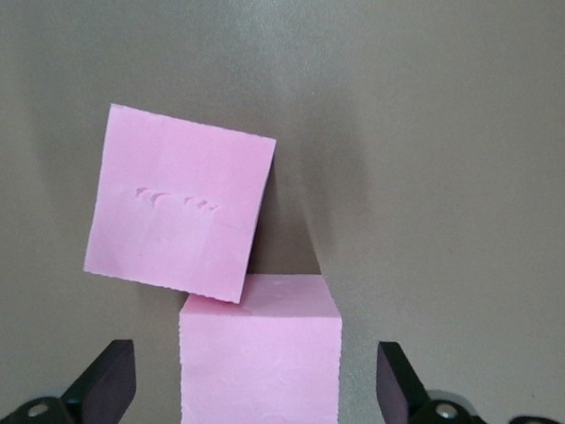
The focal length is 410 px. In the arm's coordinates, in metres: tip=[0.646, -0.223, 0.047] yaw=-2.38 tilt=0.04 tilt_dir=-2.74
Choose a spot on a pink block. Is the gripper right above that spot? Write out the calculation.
Pink block: at (260, 358)
Spot straight below the gripper: (255, 365)
Gap right in the picture ≈ 0.001 m
Gap up in the picture ≈ 0.006 m
Picture right, in the arm's axes = (cos(yaw), sin(yaw)) = (cos(-2.38), sin(-2.38)) = (-0.724, -0.690)
Picture up, in the arm's axes = (-sin(yaw), cos(yaw)) = (0.690, -0.724)
Move = gap right × picture right + gap up × picture up = 0.001 × (-0.724, -0.690) + 0.006 × (0.690, -0.724) = (0.003, -0.005) m
New position = tip + move = (0.646, -0.223) + (0.003, -0.005) = (0.649, -0.228) m
Length of the move = √(0.003² + (-0.005)²) = 0.006 m
Lined up (within 0.02 m)? 0.006 < 0.02, so yes
